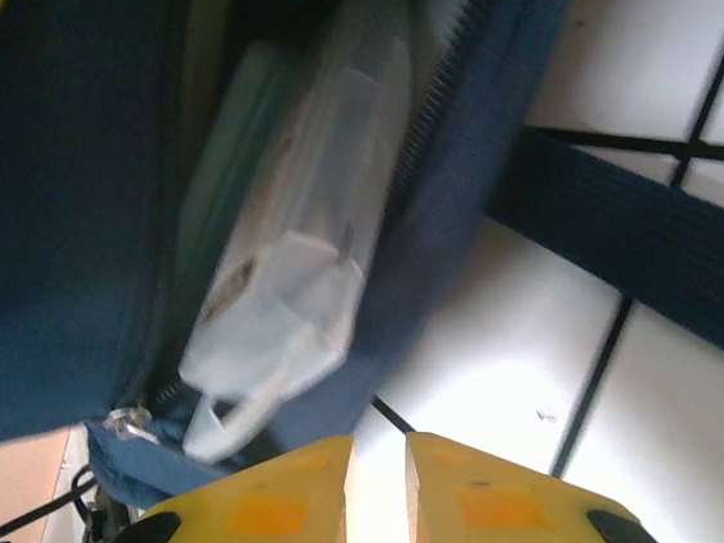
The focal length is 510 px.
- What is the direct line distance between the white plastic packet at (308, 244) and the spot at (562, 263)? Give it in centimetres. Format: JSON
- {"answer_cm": 6.8}
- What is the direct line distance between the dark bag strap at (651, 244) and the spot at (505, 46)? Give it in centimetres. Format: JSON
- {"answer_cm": 5.3}
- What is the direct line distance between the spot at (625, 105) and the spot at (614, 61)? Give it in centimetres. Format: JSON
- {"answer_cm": 1.3}
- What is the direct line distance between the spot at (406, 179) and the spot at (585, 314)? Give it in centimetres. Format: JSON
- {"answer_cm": 5.5}
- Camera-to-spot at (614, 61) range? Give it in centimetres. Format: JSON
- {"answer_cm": 12.8}
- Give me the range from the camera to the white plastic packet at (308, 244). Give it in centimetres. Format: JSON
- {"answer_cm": 10.4}
